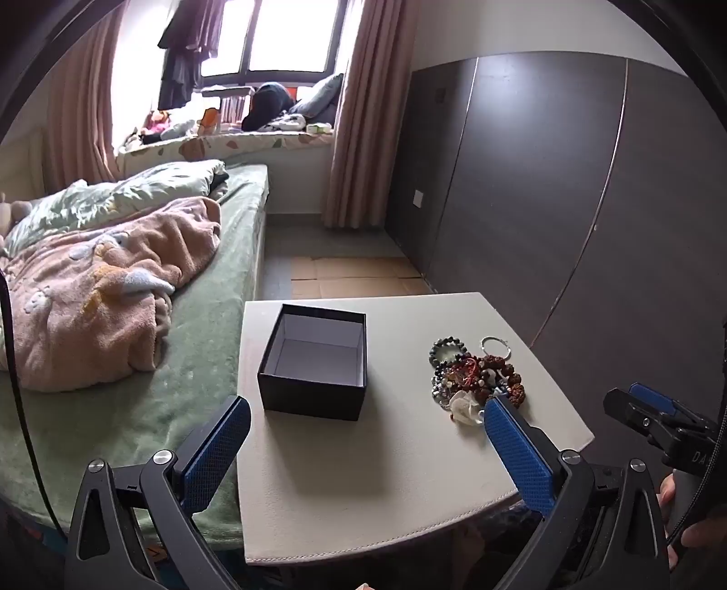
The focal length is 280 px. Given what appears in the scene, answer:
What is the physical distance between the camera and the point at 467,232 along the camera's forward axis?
3.449ft

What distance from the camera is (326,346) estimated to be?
0.359 metres

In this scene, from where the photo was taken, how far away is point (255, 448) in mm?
233

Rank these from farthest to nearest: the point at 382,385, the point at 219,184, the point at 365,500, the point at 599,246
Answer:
the point at 219,184 > the point at 599,246 > the point at 382,385 > the point at 365,500

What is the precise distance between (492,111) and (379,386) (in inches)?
42.20

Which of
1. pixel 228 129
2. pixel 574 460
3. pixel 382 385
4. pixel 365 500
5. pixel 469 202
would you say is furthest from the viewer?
pixel 228 129

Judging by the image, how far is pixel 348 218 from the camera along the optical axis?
1706 millimetres

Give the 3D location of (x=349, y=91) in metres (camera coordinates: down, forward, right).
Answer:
(-1.229, 1.170, -0.091)

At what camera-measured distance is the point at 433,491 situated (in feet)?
0.729

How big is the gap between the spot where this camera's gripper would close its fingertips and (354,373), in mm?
200

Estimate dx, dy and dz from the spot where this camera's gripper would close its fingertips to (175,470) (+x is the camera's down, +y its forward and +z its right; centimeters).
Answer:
(0.9, -7.4, -5.3)

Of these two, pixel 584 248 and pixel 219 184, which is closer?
pixel 584 248

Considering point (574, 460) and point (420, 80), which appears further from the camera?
point (420, 80)

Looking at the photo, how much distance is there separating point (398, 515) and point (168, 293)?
42.7cm

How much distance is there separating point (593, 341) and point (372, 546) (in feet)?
2.310

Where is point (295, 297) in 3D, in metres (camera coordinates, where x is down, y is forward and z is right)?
(-0.076, 1.163, -0.300)

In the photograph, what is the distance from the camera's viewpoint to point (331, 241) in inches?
64.85

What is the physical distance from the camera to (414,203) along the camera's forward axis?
4.781ft

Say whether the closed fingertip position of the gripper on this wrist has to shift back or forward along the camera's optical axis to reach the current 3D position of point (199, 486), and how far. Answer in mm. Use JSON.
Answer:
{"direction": "back", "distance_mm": 71}

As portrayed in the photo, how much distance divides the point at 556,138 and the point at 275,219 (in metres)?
1.622

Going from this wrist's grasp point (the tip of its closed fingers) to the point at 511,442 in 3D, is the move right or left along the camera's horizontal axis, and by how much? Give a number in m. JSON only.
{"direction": "right", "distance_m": 0.051}

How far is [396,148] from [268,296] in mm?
1256

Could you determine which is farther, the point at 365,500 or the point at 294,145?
the point at 294,145

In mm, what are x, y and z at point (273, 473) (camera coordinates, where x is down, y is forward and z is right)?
(144, 216, -84)

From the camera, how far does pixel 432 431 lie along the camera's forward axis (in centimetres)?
28.0

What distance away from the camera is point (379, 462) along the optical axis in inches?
9.60

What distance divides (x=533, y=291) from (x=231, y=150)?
1.705 metres
